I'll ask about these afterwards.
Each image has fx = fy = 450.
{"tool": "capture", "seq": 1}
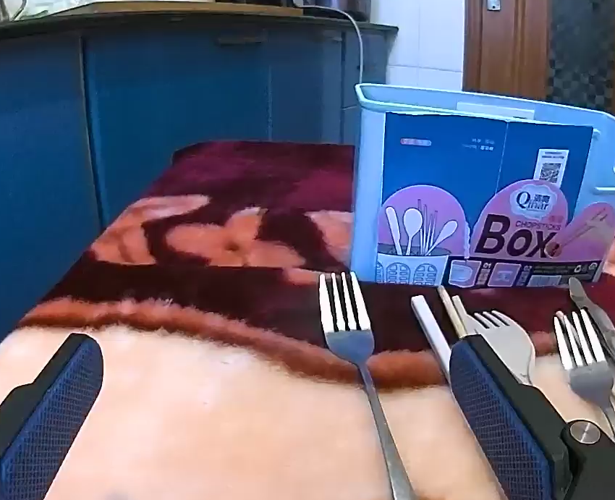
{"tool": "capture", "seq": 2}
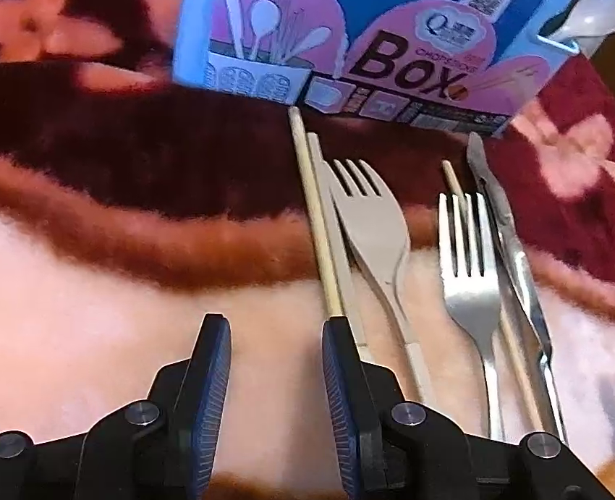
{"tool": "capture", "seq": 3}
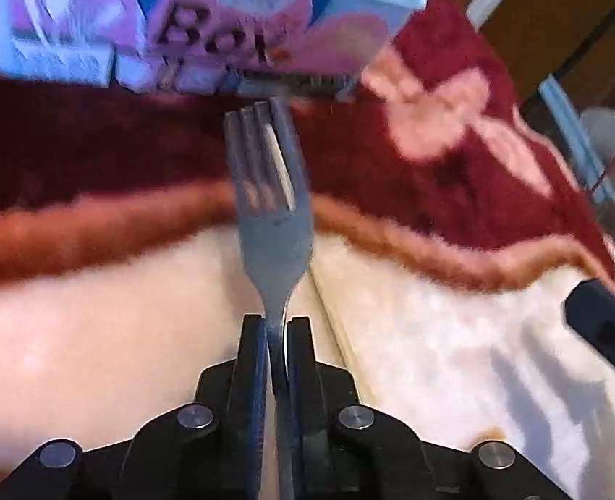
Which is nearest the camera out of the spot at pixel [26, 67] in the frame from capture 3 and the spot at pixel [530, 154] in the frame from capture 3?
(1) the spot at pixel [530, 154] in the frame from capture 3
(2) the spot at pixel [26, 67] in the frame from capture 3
2
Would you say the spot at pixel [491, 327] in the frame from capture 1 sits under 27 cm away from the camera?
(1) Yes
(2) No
1
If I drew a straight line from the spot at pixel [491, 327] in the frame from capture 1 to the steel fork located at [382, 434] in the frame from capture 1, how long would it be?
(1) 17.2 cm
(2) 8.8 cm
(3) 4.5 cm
2
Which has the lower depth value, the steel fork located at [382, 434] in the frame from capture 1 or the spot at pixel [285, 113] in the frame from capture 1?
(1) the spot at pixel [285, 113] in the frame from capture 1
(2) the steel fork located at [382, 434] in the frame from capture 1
2
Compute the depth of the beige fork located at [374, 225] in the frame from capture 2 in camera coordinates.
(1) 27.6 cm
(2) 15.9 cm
2
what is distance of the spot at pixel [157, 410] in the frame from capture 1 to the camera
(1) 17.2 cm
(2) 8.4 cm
1
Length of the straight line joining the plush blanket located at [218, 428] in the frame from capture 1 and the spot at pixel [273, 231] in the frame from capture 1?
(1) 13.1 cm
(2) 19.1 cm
2
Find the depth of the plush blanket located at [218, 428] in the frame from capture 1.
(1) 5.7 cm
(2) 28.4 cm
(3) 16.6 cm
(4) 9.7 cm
3
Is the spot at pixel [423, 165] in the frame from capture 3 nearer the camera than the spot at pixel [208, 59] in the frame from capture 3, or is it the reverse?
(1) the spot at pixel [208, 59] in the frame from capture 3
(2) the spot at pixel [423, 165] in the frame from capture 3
1
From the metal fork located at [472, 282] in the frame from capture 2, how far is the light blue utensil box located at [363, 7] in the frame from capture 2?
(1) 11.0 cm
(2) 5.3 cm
1
